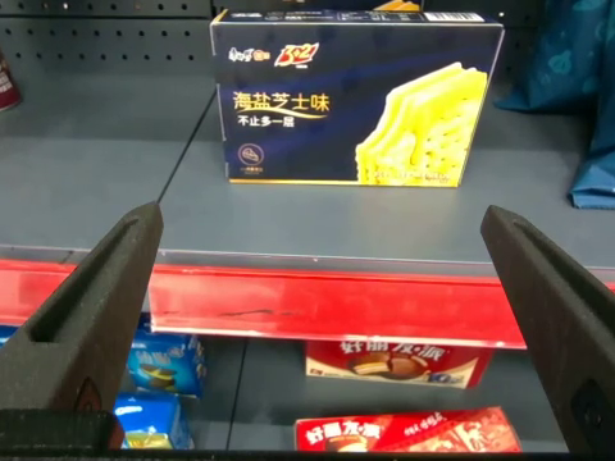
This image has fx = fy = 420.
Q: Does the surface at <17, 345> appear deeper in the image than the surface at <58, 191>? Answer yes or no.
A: no
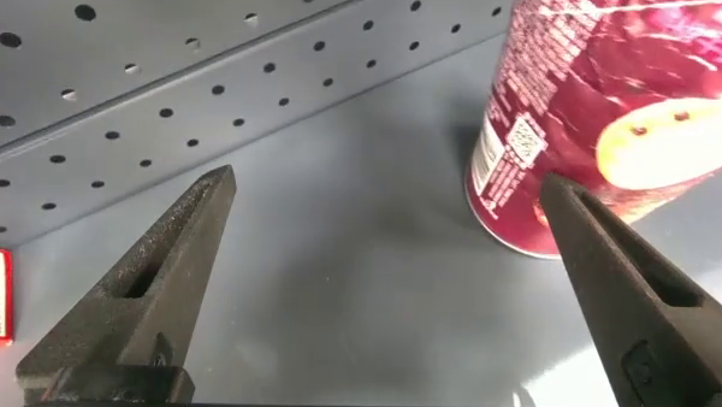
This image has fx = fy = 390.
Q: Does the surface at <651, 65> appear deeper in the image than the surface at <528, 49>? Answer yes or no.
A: no
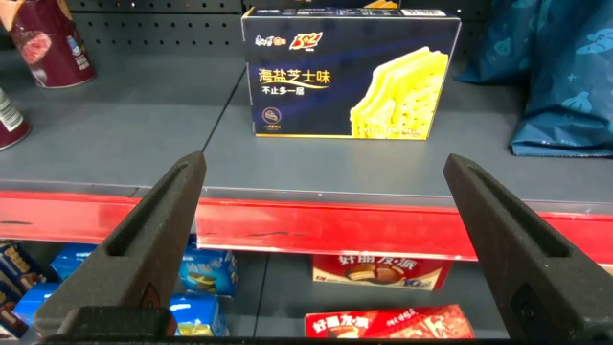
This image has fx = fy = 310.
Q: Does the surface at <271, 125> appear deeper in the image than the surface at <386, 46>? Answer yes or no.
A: yes
